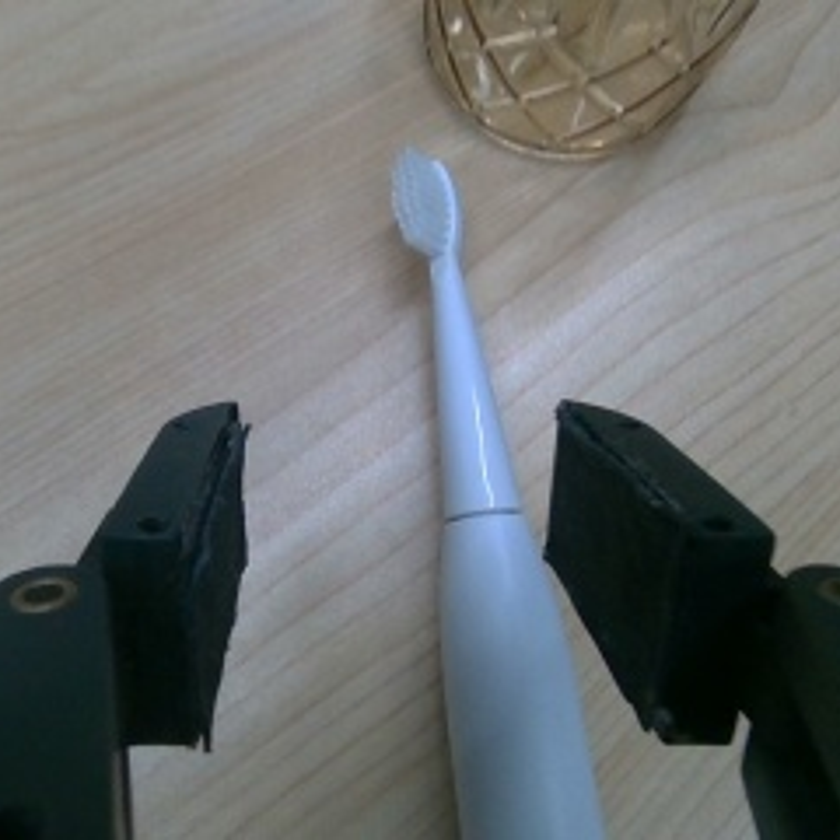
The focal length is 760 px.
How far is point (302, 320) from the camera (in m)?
0.176
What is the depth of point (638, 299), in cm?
17.5
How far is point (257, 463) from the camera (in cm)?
16.7
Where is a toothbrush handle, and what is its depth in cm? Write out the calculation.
Position in the image: (516, 733)
Opposite edges: (446, 689), (571, 672)
Span in pixels = √((571 - 446)² + (689 - 672)²) = 126 px
Actual span ≈ 2.3 cm
Distance from the camera = focal length × actual span / span in pixels = 760 × 2.3 / 126 = 13.9 cm
